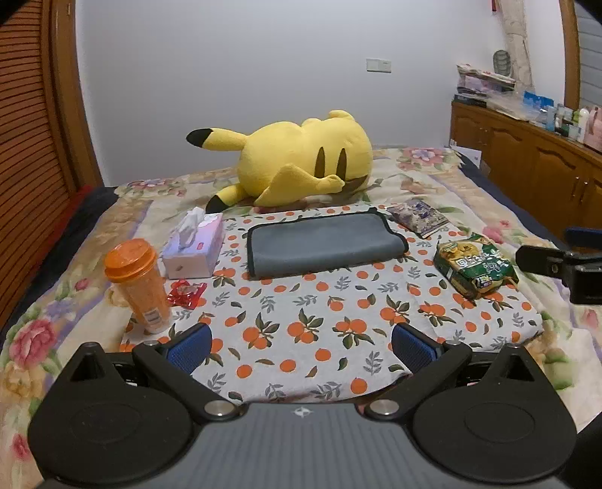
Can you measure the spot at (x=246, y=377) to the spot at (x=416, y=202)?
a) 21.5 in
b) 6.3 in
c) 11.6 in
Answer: a
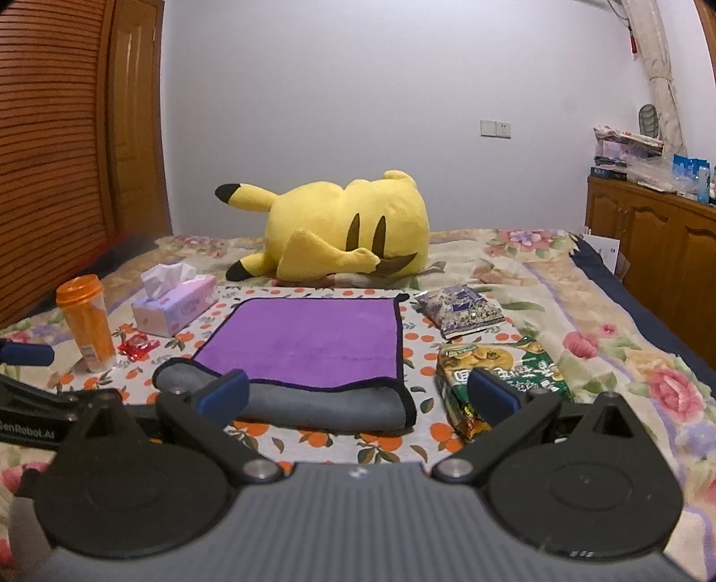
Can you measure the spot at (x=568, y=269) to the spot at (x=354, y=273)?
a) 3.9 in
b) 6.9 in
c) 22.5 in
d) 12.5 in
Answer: c
